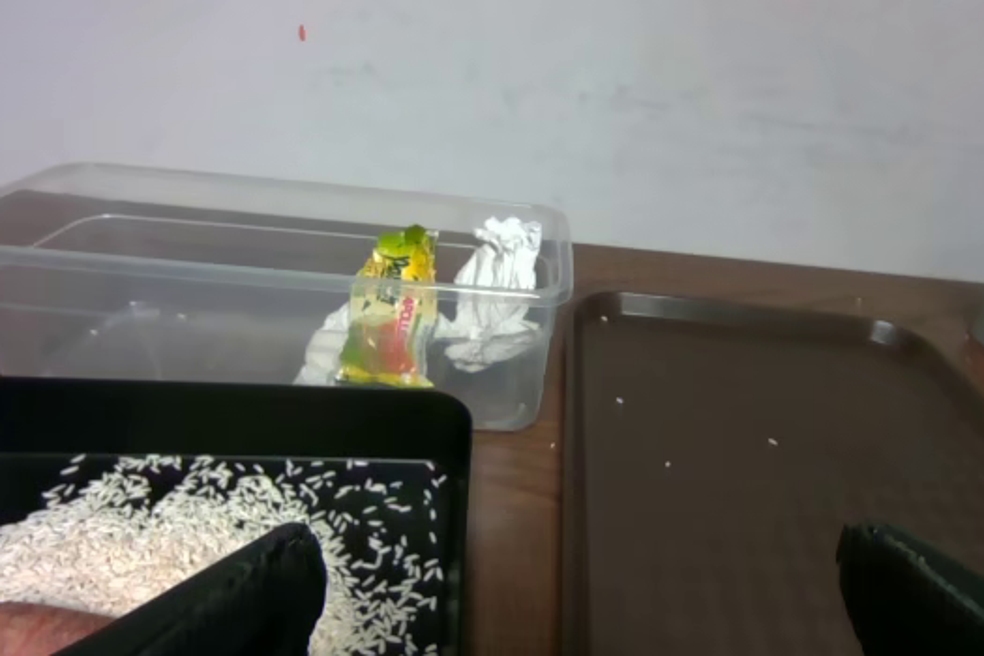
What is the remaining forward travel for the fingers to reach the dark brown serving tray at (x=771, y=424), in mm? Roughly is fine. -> 260 mm.
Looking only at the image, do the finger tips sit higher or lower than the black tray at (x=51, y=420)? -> Lower.
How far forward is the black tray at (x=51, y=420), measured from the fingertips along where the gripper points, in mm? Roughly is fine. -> 179 mm.
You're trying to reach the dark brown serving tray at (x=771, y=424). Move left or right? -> Right.
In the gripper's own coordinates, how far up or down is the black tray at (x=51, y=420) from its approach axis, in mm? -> Down 96 mm.
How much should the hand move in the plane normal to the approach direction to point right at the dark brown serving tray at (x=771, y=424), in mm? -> Right 125 mm, then down 152 mm.
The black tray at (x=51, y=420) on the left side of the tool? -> Yes.
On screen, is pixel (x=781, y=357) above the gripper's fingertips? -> Yes.
